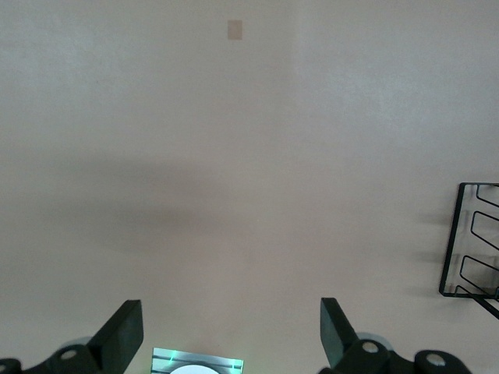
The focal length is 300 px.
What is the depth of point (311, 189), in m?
0.553
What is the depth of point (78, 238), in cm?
58.8
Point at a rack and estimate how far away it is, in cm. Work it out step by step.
Location: (470, 273)
Endpoints: (468, 182), (468, 298)
Span in the image = 298 − 182 = 116 px
Actual span ≈ 22.5 cm
Distance = focal length × actual span / span in the image = 300 × 22.5 / 116 = 58.2 cm
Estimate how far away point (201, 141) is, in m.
0.539
